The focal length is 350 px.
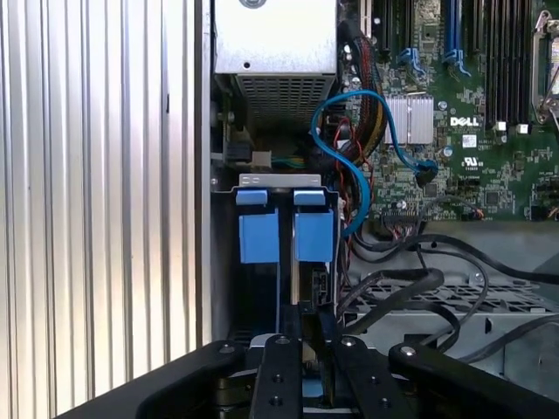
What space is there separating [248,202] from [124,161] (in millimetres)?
209

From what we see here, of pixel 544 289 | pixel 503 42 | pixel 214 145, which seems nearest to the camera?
pixel 214 145

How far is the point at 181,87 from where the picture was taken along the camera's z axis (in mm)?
336

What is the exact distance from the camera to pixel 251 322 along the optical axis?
0.963 feet

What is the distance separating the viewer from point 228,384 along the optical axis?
0.325 ft

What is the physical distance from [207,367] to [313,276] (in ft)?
0.35

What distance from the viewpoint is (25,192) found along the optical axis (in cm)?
33.4

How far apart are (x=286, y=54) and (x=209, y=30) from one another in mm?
40

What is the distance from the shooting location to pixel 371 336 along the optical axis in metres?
0.25

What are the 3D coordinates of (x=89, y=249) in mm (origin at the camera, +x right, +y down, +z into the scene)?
(-186, 34, 337)

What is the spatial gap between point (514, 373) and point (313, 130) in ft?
0.71

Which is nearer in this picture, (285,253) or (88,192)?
(285,253)

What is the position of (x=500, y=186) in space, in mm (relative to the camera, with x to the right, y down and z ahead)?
(209, -26, 323)

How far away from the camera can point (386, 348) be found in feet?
0.81

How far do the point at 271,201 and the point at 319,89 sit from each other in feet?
0.23

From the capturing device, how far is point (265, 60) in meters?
0.17

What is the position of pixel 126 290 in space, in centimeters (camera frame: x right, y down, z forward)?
(-15.1, 7.5, 33.9)

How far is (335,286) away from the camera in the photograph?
0.20 m

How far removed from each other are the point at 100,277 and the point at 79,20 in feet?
0.82

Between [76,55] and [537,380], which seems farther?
[76,55]

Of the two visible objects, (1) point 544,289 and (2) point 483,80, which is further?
(2) point 483,80

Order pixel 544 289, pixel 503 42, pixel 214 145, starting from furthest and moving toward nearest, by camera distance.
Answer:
pixel 503 42 > pixel 544 289 > pixel 214 145

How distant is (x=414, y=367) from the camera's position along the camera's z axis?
3.80 inches
